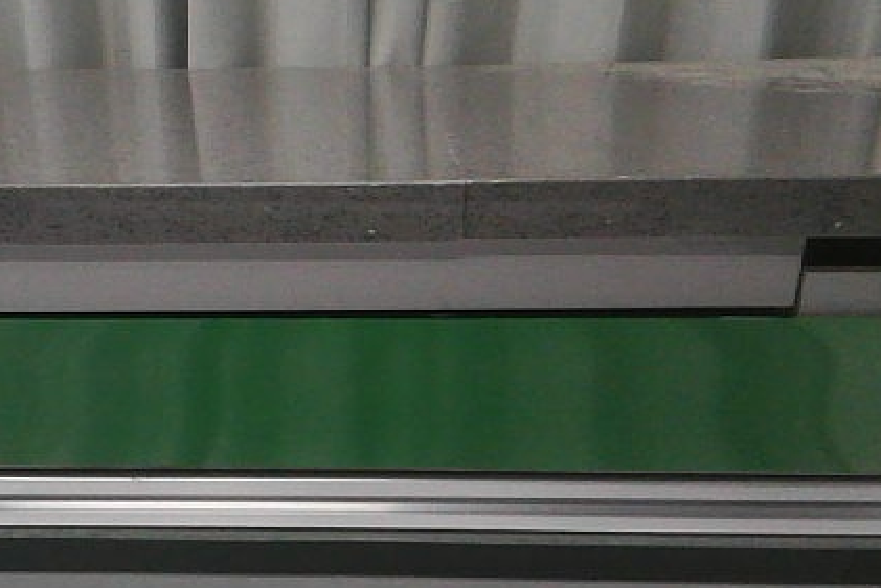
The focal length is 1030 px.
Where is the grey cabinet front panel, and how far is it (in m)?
(513, 277), 0.679 m
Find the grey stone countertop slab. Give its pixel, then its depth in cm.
(55, 153), 129.0 cm
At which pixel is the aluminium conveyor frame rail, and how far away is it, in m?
(459, 505), 0.360 m
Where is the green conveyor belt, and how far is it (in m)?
(863, 394), 0.398 m
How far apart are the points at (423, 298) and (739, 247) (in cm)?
20.6
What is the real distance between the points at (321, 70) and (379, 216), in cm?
63.6
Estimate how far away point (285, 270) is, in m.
0.690
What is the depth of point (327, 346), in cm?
46.0
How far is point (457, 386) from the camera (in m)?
0.418
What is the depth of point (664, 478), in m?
0.352
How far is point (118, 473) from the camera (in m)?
0.362
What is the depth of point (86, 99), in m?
1.292
